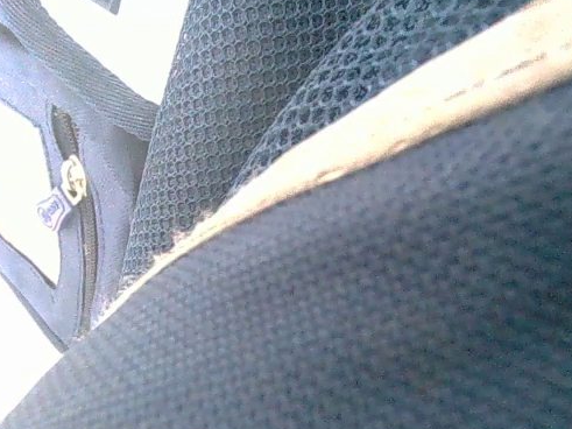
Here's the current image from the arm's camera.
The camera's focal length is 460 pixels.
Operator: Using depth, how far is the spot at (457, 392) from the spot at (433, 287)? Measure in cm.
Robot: Around 1.2 centimeters, point to point.
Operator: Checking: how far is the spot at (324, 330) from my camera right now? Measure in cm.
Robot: It's roughly 5.6 centimeters from the lens.
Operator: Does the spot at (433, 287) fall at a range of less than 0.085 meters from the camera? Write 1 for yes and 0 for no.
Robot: 1
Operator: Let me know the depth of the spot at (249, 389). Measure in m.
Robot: Its depth is about 0.057 meters.
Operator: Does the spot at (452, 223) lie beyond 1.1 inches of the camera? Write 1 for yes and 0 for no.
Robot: 1
